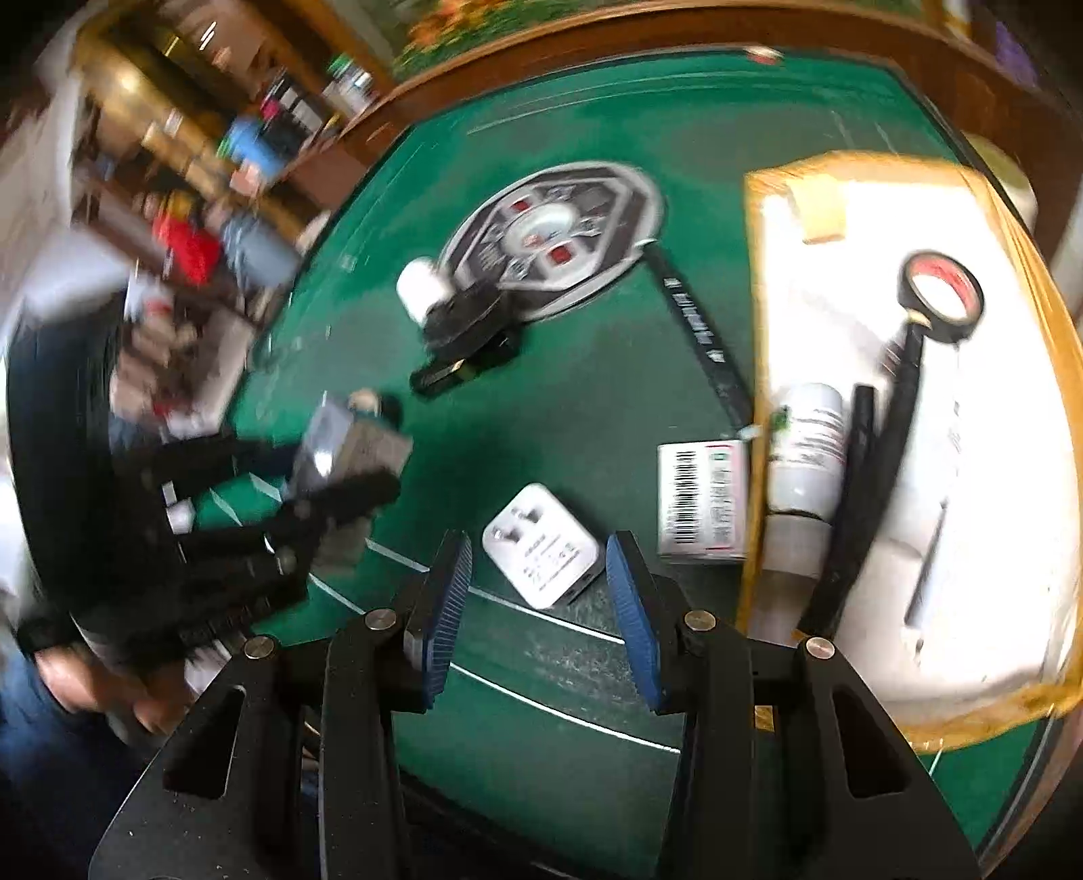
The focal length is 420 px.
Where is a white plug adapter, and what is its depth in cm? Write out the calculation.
Pixel: (541, 545)
Edges: (508, 581), (575, 517)
Span in the image = √((575 - 508)² + (581 - 517)²) = 93 px
Real span ≈ 4.3 cm
Distance from the camera = focal length × real span / span in the image = 420 × 4.3 / 93 = 19.4 cm
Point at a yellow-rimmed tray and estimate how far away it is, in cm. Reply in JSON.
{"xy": [765, 323], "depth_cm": 19.1}
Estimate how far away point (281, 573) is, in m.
0.103
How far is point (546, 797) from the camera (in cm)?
15.2
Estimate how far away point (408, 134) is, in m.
0.583
